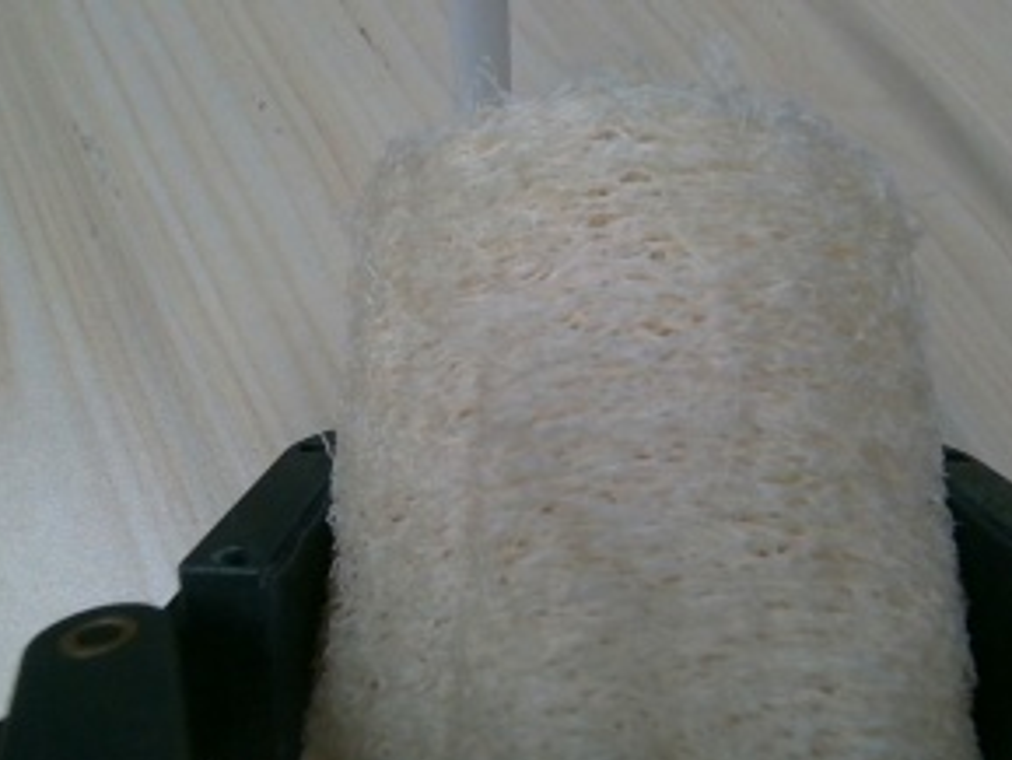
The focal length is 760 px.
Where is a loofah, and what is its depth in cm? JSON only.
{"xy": [646, 656], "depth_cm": 6.0}
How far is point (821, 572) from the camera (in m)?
0.063
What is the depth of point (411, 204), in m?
0.074
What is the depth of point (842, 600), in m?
0.063
